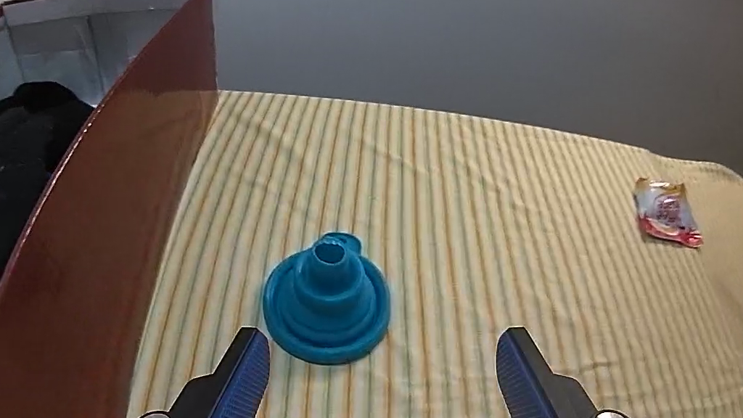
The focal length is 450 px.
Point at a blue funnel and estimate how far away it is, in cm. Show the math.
Position in the image: (329, 300)
Opposite edges: (294, 253), (359, 359)
Span in the image = √((359 - 294)² + (359 - 253)²) = 124 px
Real span ≈ 5.5 cm
Depth = focal length × real span / span in the image = 450 × 5.5 / 124 = 20.0 cm
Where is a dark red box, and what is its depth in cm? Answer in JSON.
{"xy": [102, 245], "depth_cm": 14.6}
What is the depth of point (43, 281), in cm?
10.3
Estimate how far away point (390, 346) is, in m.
0.202
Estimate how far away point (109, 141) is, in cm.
14.6
